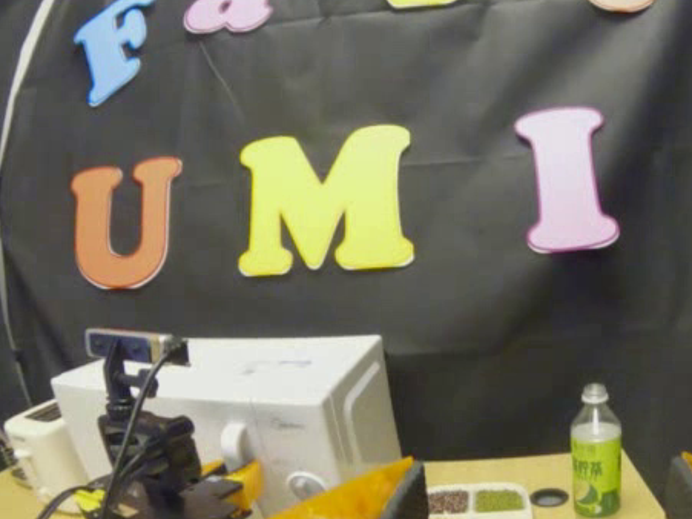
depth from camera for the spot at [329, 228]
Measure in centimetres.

92.9

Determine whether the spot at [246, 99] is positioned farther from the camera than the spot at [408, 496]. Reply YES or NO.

YES.

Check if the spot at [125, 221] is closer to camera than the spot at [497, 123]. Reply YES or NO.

NO.

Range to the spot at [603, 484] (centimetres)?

46.4

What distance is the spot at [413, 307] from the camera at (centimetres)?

87.0

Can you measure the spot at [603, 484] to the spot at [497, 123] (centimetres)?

70.0

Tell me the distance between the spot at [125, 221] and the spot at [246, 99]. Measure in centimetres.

38.9

